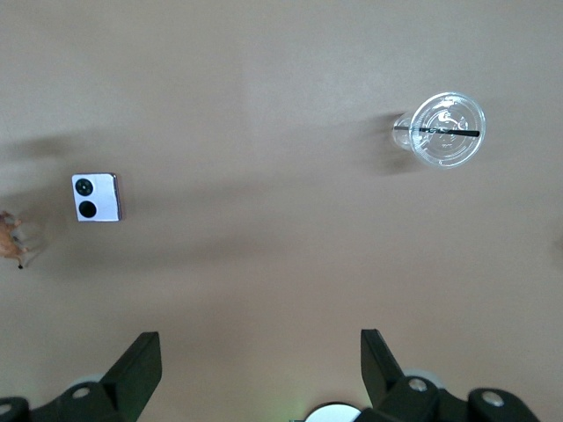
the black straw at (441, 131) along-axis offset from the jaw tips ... 29 cm.
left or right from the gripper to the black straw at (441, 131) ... Right.
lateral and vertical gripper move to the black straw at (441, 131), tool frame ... Right: 22 cm, then up: 13 cm.
